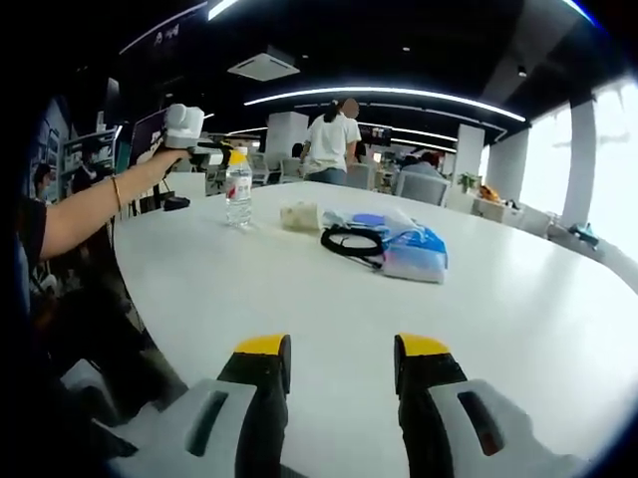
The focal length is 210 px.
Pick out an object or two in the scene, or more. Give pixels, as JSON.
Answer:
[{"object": "table", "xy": [519, 299]}]

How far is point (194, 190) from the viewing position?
1.788 metres

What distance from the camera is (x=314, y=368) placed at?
6.18 inches

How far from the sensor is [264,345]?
9.0 centimetres

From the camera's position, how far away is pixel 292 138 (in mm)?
4785

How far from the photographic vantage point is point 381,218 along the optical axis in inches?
21.72

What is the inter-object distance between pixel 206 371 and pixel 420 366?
0.542ft

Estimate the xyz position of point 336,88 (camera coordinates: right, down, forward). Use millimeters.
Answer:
(56, -3333, 3664)

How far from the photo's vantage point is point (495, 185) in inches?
158.75

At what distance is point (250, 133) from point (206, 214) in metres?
5.730

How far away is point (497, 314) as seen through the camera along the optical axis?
0.752 ft

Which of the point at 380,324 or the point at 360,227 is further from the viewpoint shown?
the point at 360,227

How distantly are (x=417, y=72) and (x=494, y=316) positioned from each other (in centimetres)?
459.8

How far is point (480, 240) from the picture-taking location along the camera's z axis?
1.853 feet

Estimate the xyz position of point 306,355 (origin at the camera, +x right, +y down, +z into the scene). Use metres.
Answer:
(-0.025, 0.102, 0.171)

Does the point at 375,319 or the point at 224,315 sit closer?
the point at 224,315

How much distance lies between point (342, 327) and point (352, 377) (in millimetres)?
64

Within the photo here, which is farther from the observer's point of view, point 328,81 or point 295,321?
point 328,81
